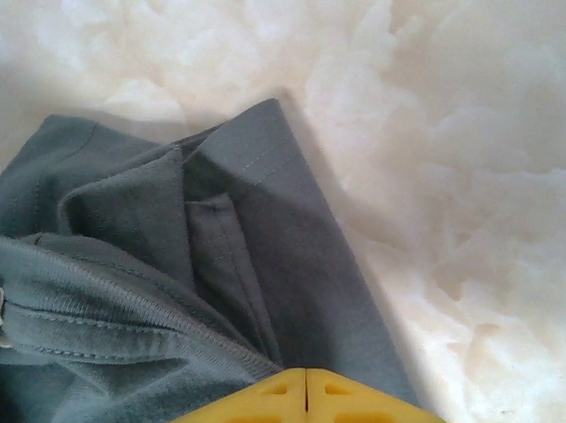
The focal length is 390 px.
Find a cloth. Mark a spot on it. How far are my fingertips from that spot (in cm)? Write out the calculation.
Where the fingertips would meet: at (305, 389), depth ≈ 9.3 cm
Cloth: at (170, 274), depth ≈ 12.4 cm
Forward = object depth - fingertip depth = 12.4 - 9.3 = 3.1 cm
Right of the fingertips ≈ -4.3 cm
Down from the fingertips ≈ -2.5 cm
Straight-line distance = √(forward² + right² + down²) = √(3.1² + (-4.3)² + (-2.5)²) = 5.9 cm
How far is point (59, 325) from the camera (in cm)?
10.2
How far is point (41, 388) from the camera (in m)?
0.135
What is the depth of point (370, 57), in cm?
14.4
